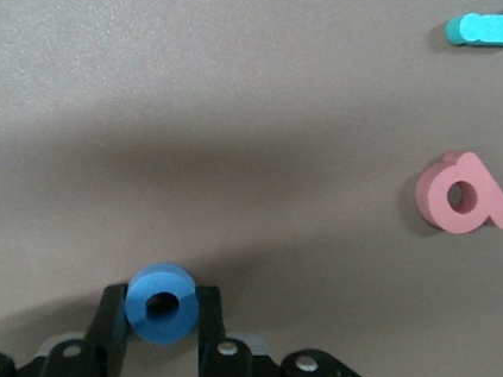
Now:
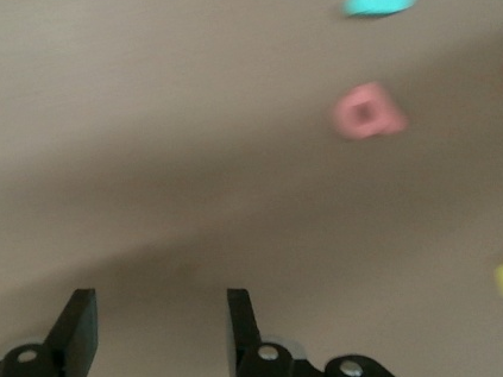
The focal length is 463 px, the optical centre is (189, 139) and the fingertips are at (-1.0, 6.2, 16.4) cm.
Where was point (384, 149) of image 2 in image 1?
[478, 252]
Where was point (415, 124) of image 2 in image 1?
out of view
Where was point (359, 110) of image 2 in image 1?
[448, 191]
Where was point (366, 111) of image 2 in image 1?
[459, 195]
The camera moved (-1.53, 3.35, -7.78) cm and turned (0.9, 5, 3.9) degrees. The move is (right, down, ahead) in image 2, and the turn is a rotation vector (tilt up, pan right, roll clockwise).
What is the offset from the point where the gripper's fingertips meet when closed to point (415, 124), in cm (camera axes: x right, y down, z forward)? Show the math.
Same point in image 1: out of view, so can't triangulate
Estimated depth ≈ 25.5 cm
Right of the camera ≈ 12.6 cm
Down from the camera ≈ -0.9 cm
From the fingertips = (right, down, depth) − fingertips = (12.6, -0.9, 25.5) − (-1.0, 6.2, 16.4) = (13.6, -7.1, 9.1) cm
If I closed now, would that point be between the fingertips? no
